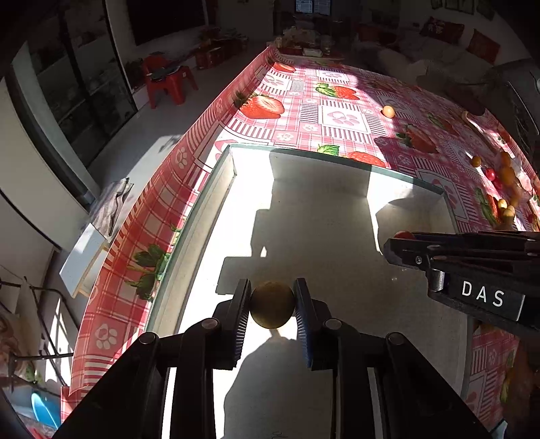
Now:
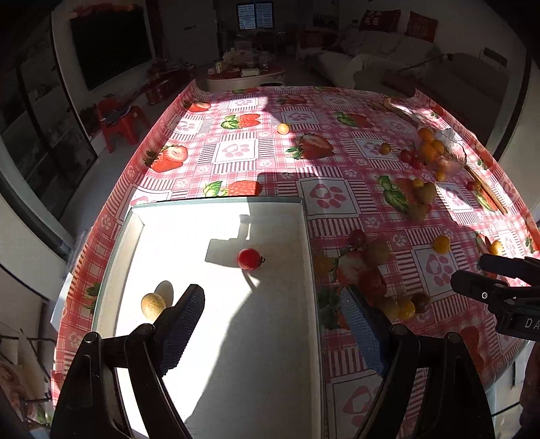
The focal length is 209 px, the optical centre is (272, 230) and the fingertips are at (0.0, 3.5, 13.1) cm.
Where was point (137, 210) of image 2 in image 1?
[236, 150]
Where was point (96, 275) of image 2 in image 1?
[153, 232]
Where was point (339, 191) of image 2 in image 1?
[451, 192]
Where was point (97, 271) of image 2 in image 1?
[157, 226]
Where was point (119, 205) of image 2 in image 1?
[200, 142]
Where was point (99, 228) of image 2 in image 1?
[171, 164]
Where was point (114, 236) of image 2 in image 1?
[190, 181]
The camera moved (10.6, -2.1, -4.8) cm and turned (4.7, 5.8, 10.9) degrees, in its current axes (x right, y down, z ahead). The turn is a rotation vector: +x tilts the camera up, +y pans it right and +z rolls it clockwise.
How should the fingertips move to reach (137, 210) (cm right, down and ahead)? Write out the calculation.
In image 1: (236, 150)
Lens distortion: too large to triangulate
Depth by eye ≈ 21.6 cm
Right of the camera ≈ -16.4 cm
Down from the camera ≈ -2.5 cm
Offset = (right, down, depth) − fingertips = (-16.4, -2.5, 21.6) − (0.0, 3.5, 13.1) = (-16.4, -6.0, 8.5) cm
Is that point where the fingertips would close? no
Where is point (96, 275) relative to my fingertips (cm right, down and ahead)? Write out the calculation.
In image 1: (153, 232)
Lens distortion: too large to triangulate
Depth by eye ≈ 17.2 cm
Right of the camera ≈ -20.2 cm
Down from the camera ≈ 5.1 cm
Offset = (right, down, depth) − fingertips = (-20.2, 5.1, 17.2) − (0.0, 3.5, 13.1) = (-20.2, 1.6, 4.1) cm
Is that point where the fingertips would close? no
